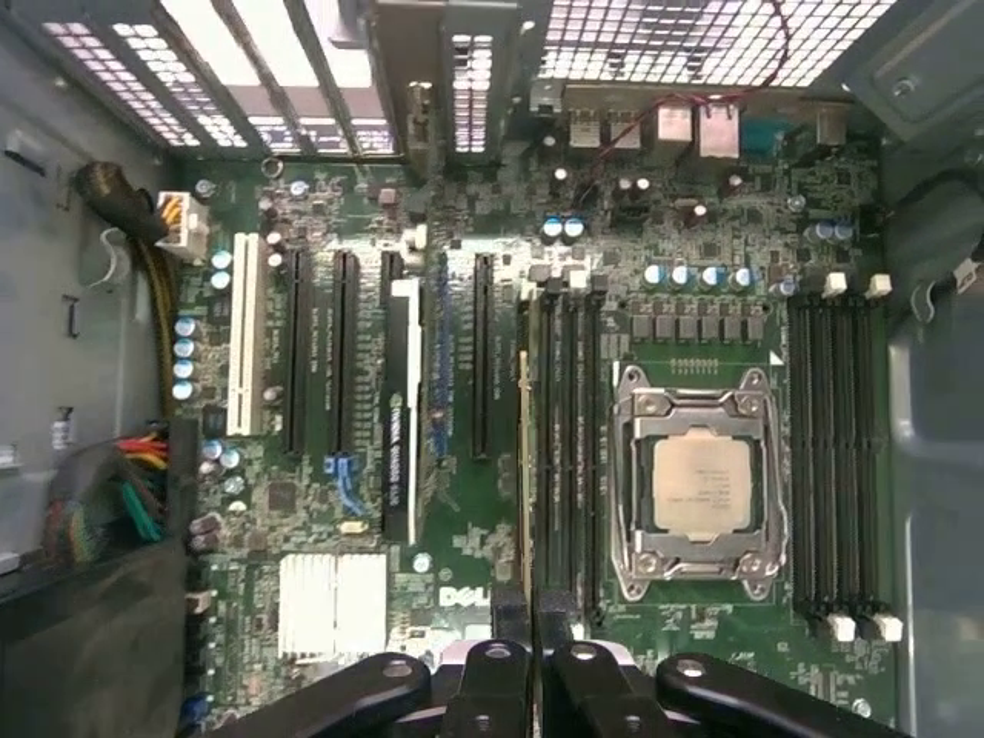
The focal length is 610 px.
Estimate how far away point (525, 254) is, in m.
0.276
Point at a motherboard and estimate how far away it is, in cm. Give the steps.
Position in the image: (545, 369)
Opposite edges: (202, 426), (886, 424)
Apparent size = sqrt((886 - 202)^2 + (426 - 424)^2) = 684 px
Physical size ≈ 30.4 cm
Depth = focal length * physical size / apparent size = 610 * 30.4 / 684 = 27.1 cm
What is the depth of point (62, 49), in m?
0.190
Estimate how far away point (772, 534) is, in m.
0.269
